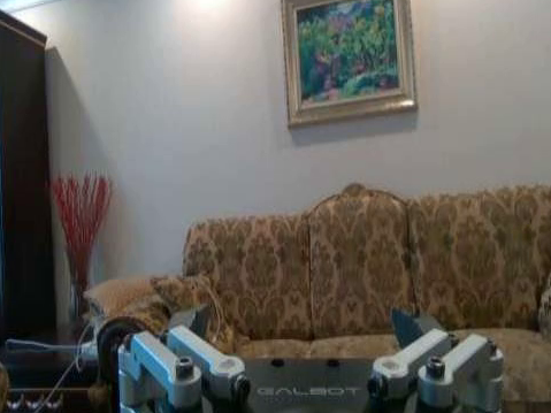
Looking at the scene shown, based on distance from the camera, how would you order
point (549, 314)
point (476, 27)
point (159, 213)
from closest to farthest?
point (549, 314) → point (476, 27) → point (159, 213)

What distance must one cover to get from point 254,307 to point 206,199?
72.6cm

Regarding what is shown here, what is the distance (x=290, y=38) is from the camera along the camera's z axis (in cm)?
236.4

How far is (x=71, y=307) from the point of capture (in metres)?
2.440

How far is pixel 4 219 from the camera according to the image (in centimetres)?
236.3

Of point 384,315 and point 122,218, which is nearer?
point 384,315

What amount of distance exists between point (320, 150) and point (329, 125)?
5.01 inches

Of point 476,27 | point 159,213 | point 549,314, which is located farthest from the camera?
point 159,213

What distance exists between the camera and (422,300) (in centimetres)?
185.5

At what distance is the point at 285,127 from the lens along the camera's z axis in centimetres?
238.9

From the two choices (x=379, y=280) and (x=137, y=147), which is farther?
(x=137, y=147)

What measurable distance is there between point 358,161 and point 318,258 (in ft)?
1.861

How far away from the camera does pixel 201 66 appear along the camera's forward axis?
2.516 m

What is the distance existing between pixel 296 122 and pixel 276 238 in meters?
0.607

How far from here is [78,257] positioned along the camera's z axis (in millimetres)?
2472

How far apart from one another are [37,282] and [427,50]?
2.799 meters

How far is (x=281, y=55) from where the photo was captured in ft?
7.876

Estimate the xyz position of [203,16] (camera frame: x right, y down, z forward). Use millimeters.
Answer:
(-493, -970, 2520)

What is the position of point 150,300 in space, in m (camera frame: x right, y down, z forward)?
(-0.596, 0.336, 1.786)

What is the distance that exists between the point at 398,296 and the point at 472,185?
28.34 inches

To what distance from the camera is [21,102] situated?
2528 millimetres

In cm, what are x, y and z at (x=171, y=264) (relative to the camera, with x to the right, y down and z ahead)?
(-69.5, 28.9, 252.0)

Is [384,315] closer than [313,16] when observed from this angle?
Yes
